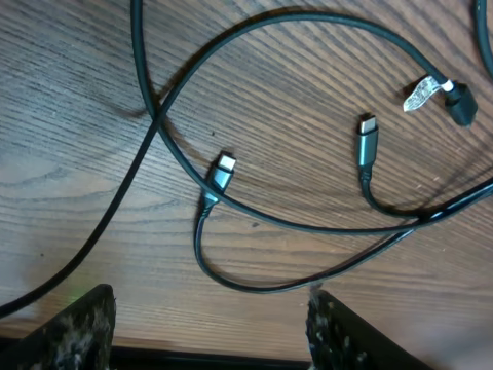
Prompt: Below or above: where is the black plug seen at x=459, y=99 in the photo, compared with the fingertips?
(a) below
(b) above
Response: b

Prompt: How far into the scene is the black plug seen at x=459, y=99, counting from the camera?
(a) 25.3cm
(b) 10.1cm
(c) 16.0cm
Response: c

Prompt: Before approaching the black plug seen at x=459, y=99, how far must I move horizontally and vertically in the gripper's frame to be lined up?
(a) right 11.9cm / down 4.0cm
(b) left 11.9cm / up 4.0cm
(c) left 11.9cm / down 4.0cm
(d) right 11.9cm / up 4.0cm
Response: d

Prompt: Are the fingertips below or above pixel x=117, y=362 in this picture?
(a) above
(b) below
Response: a

